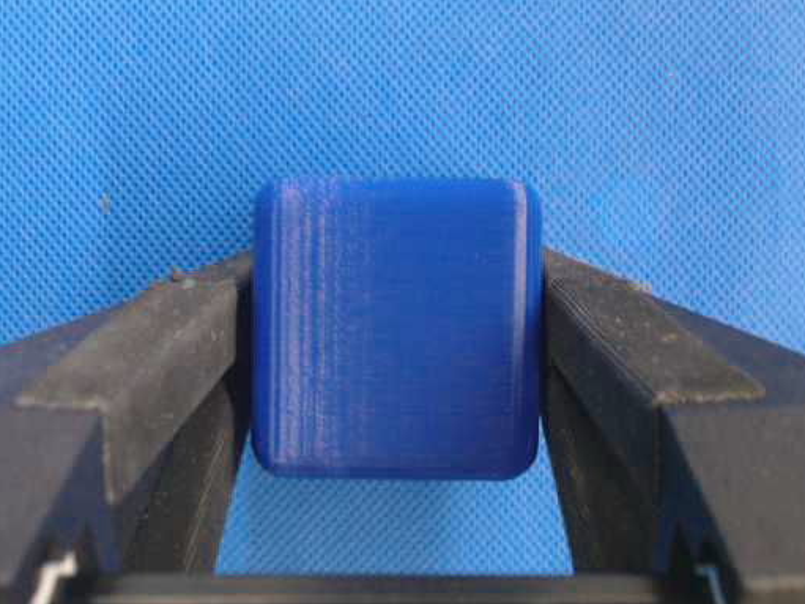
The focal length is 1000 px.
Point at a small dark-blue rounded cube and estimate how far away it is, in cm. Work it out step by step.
Position in the image: (396, 327)
Edges: (394, 478), (399, 180)
Size in pixels = √((399 − 394)² + (478 − 180)²) = 298 px
Real size ≈ 3.9 cm
Distance from the camera = focal length × real size ÷ size in pixels = 1000 × 3.9 ÷ 298 = 13.1 cm
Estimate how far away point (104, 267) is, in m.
0.171
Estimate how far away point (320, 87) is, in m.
0.170
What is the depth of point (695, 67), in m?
0.171
